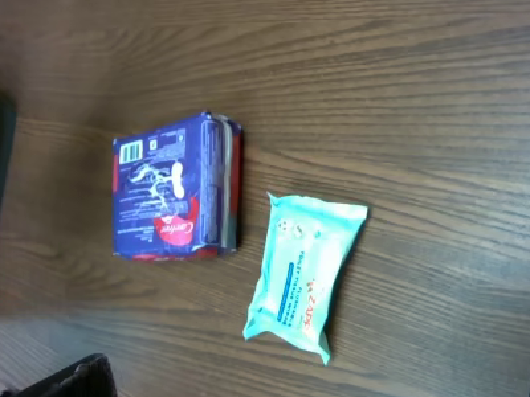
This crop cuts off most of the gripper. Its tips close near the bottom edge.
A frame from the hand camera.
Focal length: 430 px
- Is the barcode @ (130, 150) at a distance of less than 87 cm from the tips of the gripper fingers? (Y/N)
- Y
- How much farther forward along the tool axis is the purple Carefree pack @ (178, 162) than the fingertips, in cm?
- about 29.2 cm
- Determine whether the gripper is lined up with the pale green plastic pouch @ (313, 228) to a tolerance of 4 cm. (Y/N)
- N
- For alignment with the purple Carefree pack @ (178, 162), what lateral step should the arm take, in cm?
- 12.6 cm left
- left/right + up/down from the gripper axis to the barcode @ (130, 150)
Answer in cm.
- 18.3 cm left, then 3.7 cm down
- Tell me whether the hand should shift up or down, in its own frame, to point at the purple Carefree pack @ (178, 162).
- down
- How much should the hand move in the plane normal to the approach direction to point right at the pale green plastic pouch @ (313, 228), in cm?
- 0.6 cm left, then 7.6 cm down
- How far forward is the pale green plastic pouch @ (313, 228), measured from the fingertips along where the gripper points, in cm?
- about 23.8 cm
